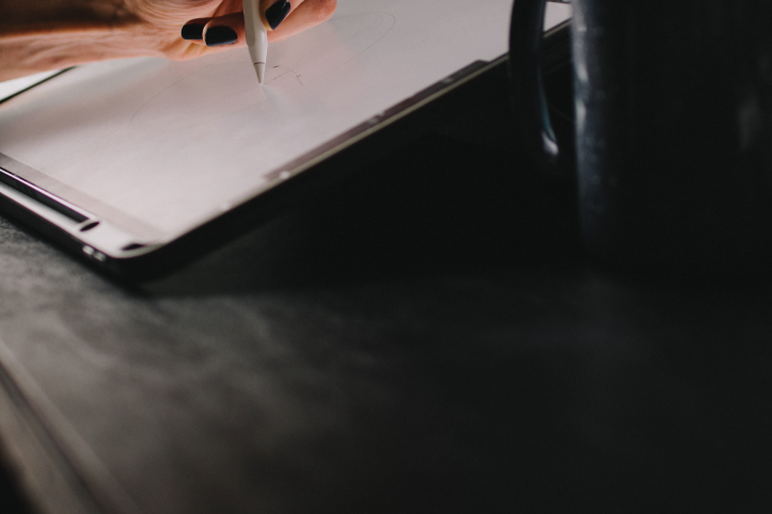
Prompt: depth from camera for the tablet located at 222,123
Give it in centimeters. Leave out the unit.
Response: 50.1

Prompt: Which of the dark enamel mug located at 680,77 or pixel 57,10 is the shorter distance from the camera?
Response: dark enamel mug located at 680,77

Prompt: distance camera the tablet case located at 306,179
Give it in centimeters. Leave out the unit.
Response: 44.3

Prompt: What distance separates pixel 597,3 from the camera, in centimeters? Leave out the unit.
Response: 39.3

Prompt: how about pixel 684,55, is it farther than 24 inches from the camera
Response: nope

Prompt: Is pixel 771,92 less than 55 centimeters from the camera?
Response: yep

